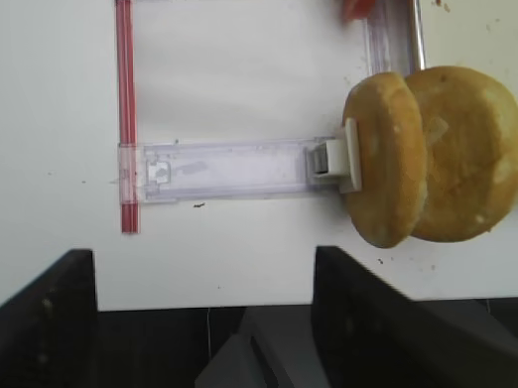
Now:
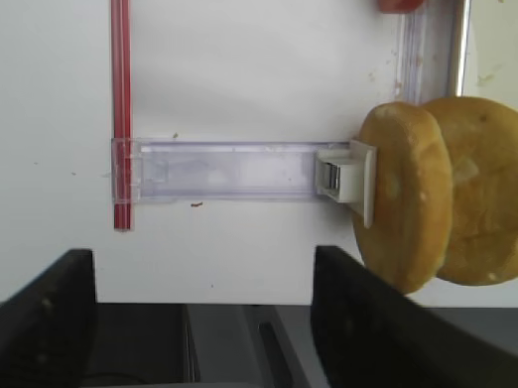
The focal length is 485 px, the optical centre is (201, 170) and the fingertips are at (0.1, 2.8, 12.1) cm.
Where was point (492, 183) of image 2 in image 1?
[461, 131]
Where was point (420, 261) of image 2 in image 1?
[404, 189]
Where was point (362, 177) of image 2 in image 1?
[346, 147]
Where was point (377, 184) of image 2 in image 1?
[361, 152]
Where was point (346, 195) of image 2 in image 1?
[334, 168]
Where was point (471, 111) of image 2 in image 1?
[433, 76]
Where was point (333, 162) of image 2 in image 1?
[321, 144]
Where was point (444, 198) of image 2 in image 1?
[414, 128]
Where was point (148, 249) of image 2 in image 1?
[154, 252]
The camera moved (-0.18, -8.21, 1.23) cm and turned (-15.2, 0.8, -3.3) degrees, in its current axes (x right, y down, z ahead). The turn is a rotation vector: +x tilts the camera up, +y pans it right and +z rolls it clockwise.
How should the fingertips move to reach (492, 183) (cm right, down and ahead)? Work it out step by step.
Match in image 1: (461, 131)
Lens distortion: small
Corrected for the turn = (461, 131) rotated by (15.2, -0.8, 3.3) degrees = (472, 12)
Disparity in y = 12 - 183 = -171 px
Pixels from centre = 12 - 170 = -158 px
Depth = (focal length * move down - pixels from centre * move ahead) / disparity = (485 * (-8.21) - (-158) * 1.23) / (-171) = (-3981.85 - (-194.34)) / (-171) = -3787.51 / (-171) = 22.1 cm
Right of the camera = (x - centre x) * depth / focal length = (492 - 201) * 22.1 / 485 = 13.3 cm
Down from the camera = (y - centre y) * depth / focal length = (183 - 170) * 22.1 / 485 = 0.6 cm
Offset = (right, down, depth) - fingertips = (13.3, 0.6, 22.1) - (0.1, 2.8, 12.1) = (13.2, -2.2, 10.0) cm
Is that point where the fingertips would close? no
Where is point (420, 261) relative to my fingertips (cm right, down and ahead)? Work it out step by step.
Match in image 1: (404, 189)
Lens distortion: small
Corrected for the turn = (404, 189) rotated by (15.2, -0.8, 3.3) degrees = (403, 71)
Disparity in y = 71 - 261 = -190 px
Pixels from centre = 71 - 170 = -99 px
Depth = (focal length * move down - pixels from centre * move ahead) / disparity = (485 * (-8.21) - (-99) * 1.23) / (-190) = (-3981.85 - (-121.77)) / (-190) = -3860.08 / (-190) = 20.3 cm
Right of the camera = (x - centre x) * depth / focal length = (420 - 201) * 20.3 / 485 = 9.2 cm
Down from the camera = (y - centre y) * depth / focal length = (261 - 170) * 20.3 / 485 = 3.8 cm
Offset = (right, down, depth) - fingertips = (9.2, 3.8, 20.3) - (0.1, 2.8, 12.1) = (9.1, 1.0, 8.2) cm
Is that point where the fingertips would close? no
